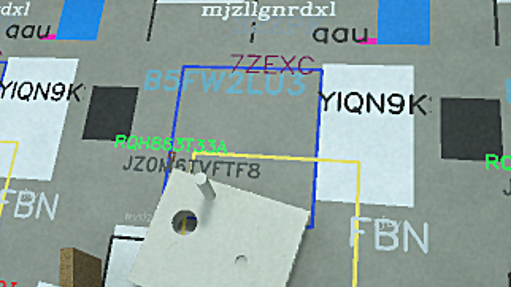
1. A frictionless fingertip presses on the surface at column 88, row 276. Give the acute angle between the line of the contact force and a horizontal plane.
0 degrees
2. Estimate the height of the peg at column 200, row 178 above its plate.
2 inches
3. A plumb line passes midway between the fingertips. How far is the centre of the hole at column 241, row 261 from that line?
3 inches
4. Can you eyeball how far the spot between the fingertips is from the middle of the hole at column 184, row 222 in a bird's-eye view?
5 inches
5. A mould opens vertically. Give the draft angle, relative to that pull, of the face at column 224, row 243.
90 degrees
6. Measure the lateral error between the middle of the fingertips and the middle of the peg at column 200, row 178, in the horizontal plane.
6 inches
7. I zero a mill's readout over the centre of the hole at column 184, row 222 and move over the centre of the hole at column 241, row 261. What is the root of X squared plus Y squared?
2 inches
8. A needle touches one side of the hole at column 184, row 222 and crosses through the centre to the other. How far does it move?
1 inch
